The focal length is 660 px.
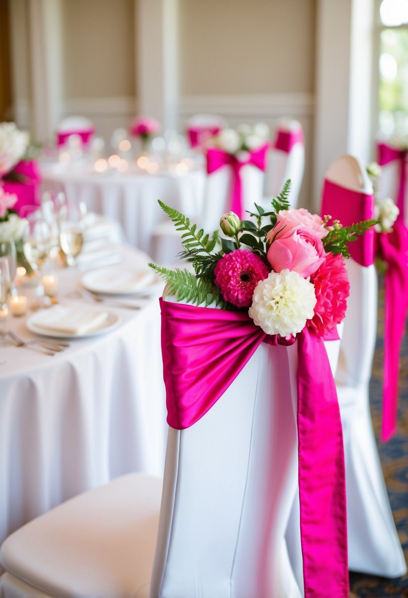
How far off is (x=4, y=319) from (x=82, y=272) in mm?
620

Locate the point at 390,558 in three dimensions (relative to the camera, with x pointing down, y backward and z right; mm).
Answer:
(811, -2062, 581)

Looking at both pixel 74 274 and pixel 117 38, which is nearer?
pixel 74 274

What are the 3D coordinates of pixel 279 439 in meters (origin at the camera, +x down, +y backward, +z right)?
(0.24, -1.11, 0.13)

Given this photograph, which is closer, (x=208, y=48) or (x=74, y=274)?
(x=74, y=274)

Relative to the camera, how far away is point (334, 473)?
1.17 meters

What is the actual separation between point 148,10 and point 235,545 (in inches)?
259

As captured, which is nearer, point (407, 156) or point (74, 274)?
point (74, 274)

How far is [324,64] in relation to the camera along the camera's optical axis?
6.24 metres

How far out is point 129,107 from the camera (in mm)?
7359

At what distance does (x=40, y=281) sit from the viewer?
2.05m

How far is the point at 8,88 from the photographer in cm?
819

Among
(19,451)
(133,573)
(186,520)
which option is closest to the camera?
(186,520)

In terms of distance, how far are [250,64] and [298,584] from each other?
606 cm

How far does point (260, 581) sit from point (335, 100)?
18.9 ft

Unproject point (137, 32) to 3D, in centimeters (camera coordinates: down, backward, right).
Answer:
(-279, -691, -70)

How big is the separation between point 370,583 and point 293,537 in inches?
17.6

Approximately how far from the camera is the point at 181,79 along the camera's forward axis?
7141 millimetres

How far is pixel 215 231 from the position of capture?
3.66 ft

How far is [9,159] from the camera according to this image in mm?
2178

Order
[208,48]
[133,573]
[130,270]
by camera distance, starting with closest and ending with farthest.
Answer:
1. [133,573]
2. [130,270]
3. [208,48]

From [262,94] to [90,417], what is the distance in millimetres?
5744

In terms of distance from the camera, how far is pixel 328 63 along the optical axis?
20.4ft
